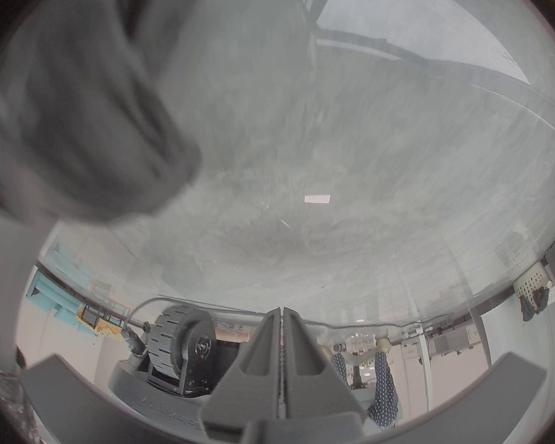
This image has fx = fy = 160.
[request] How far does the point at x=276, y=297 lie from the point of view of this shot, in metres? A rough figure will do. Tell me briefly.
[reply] 0.19 m from the camera.
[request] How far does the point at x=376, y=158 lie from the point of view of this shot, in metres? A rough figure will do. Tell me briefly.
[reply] 0.06 m from the camera.
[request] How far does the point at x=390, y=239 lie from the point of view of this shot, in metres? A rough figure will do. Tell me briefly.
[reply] 0.10 m from the camera.
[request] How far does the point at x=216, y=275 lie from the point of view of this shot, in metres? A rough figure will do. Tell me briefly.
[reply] 0.17 m from the camera.
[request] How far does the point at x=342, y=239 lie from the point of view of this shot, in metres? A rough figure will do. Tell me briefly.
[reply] 0.11 m from the camera.
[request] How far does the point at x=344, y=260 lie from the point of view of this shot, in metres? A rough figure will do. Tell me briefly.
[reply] 0.12 m from the camera.
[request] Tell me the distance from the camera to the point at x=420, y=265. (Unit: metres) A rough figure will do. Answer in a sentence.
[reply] It's roughly 0.13 m from the lens.
